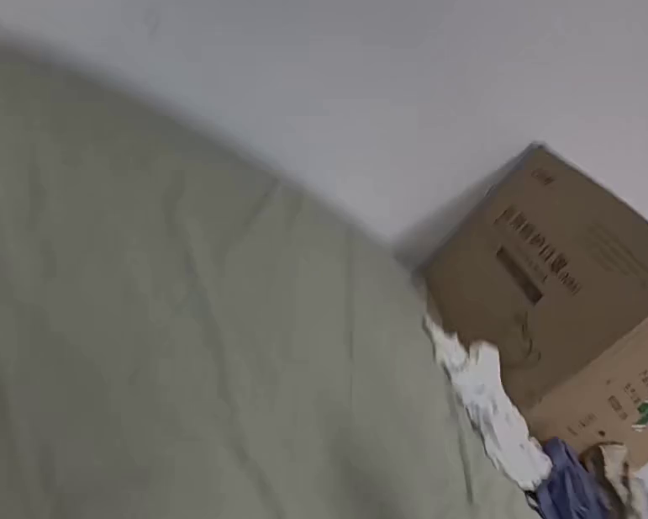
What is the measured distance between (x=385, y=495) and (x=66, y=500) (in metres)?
0.319

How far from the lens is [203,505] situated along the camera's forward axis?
0.935ft

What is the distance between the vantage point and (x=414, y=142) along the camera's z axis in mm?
1177

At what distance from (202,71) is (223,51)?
0.206ft

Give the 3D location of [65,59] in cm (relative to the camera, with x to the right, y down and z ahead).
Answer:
(-53.8, -47.9, 91.9)

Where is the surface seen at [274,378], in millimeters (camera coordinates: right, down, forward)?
(-48, 116, 459)

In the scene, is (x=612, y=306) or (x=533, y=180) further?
(x=533, y=180)

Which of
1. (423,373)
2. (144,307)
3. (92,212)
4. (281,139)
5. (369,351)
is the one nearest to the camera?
(144,307)

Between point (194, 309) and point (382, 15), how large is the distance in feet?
2.851

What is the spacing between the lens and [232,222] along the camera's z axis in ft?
2.291

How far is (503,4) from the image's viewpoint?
1.023 metres

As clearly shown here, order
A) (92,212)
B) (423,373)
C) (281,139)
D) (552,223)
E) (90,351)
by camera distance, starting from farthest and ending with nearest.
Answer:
(281,139), (552,223), (423,373), (92,212), (90,351)

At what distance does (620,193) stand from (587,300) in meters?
0.662

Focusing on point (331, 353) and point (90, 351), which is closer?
point (90, 351)

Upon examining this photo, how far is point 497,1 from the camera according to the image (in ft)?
3.342

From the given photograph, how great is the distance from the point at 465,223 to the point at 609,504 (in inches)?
31.05

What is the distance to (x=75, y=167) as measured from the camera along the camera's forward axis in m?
0.539

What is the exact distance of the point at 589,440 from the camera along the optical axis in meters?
0.871

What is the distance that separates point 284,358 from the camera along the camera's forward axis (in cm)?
50.0

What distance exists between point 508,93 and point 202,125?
740mm

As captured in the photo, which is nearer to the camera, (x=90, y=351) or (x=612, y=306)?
(x=90, y=351)

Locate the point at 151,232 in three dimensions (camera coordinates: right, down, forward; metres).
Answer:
(-0.194, -0.037, 0.528)

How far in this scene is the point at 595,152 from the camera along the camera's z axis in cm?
122.5
